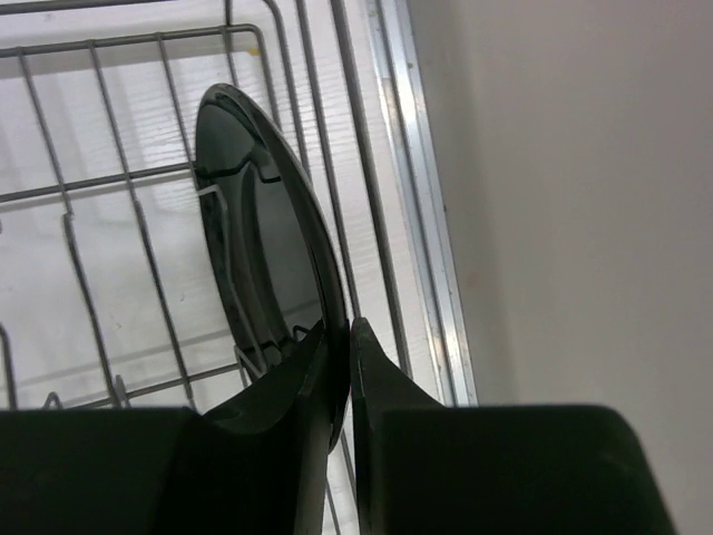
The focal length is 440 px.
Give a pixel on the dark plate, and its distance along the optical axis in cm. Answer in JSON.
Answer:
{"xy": [262, 224], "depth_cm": 16.3}

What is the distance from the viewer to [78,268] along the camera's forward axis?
0.23m

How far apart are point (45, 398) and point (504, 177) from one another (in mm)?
286

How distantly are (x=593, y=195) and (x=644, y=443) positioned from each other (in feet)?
0.61

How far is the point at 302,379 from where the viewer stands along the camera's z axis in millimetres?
94

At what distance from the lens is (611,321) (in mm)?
201

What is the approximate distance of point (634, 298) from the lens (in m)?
0.18

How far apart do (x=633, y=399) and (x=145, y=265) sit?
0.26 meters

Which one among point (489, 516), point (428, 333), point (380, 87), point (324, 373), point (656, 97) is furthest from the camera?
point (428, 333)

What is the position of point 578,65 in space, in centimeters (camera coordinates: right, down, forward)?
(9.1, -8.5, 18.0)

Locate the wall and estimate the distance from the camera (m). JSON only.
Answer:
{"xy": [580, 166], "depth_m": 0.194}

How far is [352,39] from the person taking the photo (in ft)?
0.83

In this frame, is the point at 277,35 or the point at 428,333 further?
the point at 428,333

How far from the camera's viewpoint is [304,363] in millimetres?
105

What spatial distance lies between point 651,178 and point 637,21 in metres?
0.06

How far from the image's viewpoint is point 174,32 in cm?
22.3

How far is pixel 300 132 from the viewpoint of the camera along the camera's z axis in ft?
0.83

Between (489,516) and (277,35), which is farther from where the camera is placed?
(277,35)

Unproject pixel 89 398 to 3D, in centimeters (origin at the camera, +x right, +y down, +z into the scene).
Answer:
(-15.2, 7.2, 24.6)
